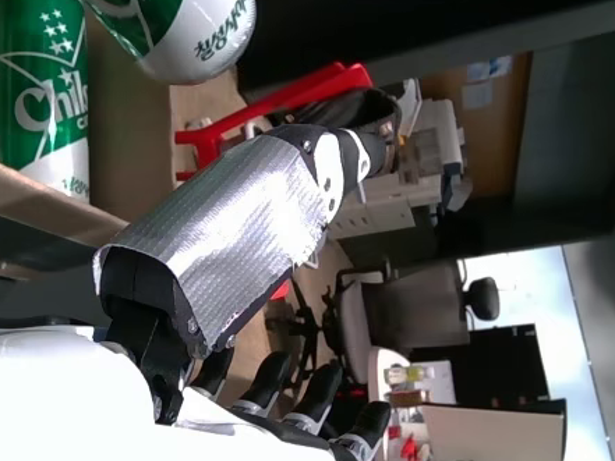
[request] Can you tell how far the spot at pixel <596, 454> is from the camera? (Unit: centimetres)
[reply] 455.9cm
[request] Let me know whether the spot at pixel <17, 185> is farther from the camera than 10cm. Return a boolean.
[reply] true
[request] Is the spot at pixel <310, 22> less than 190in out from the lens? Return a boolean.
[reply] true
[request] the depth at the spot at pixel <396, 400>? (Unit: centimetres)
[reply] 135.9cm
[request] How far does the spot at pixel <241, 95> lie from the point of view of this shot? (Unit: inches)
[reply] 119.8in
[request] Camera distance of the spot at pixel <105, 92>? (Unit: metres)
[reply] 0.308m
